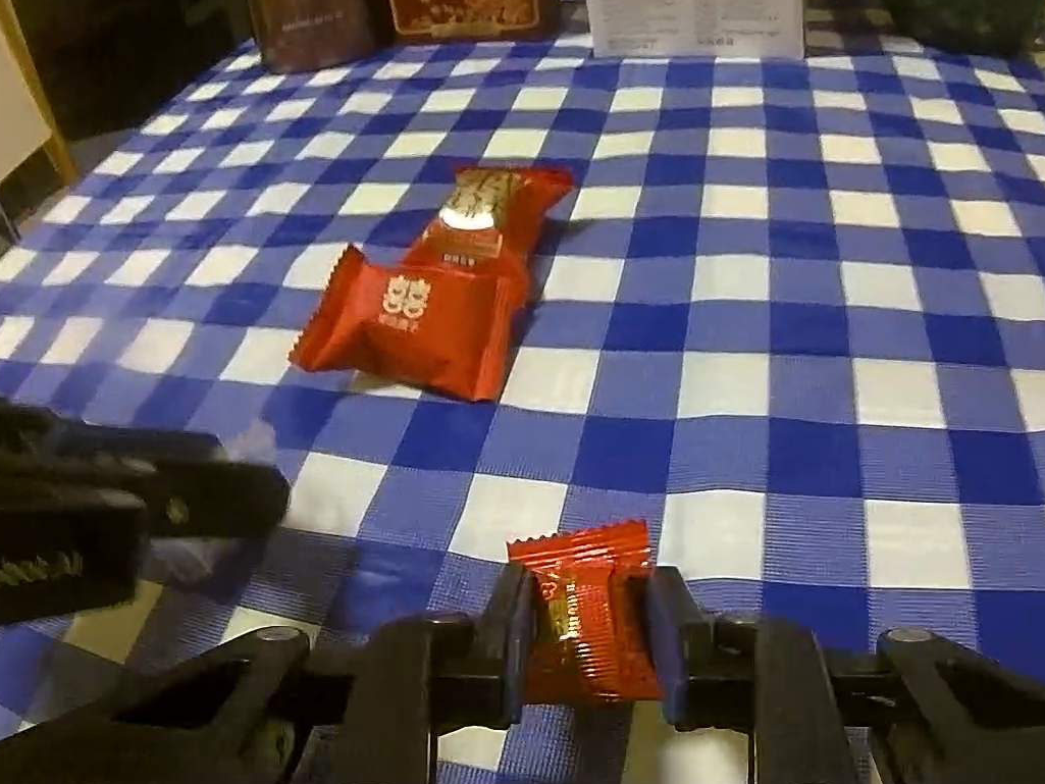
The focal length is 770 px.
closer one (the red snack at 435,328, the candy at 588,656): candy
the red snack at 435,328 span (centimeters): 6.4
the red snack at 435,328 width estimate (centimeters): 3.7
